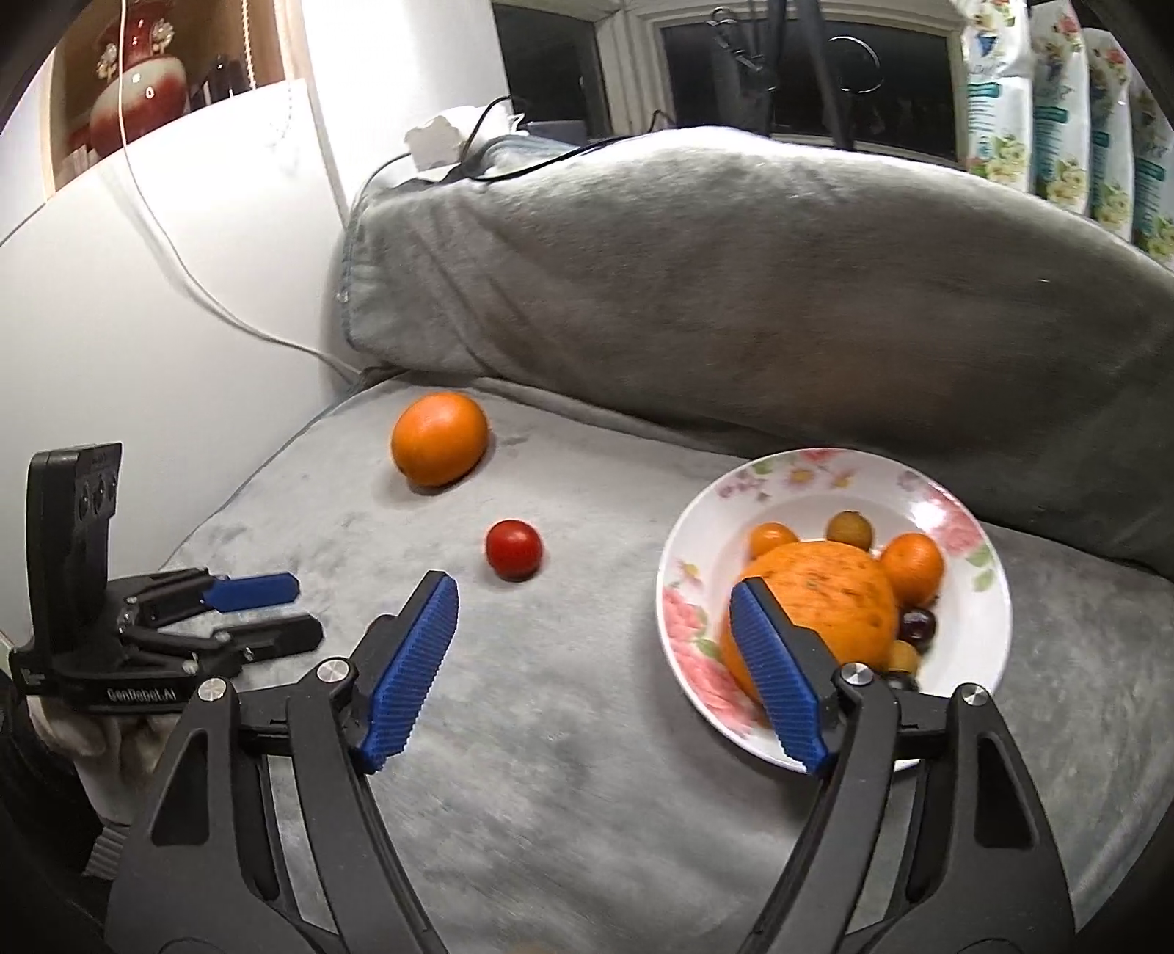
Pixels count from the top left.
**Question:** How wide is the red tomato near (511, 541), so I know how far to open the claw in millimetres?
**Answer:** Approx. 31 mm

